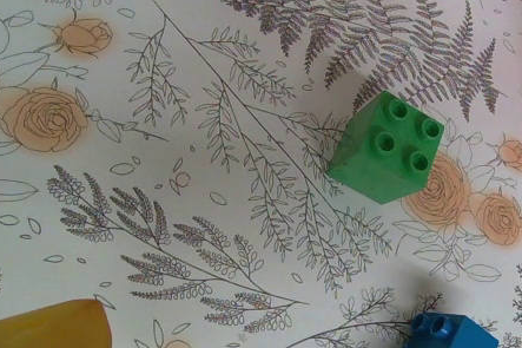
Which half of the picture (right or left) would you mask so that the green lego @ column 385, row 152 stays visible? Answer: Left
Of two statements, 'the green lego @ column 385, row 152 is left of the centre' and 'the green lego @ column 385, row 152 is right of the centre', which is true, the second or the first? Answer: The second
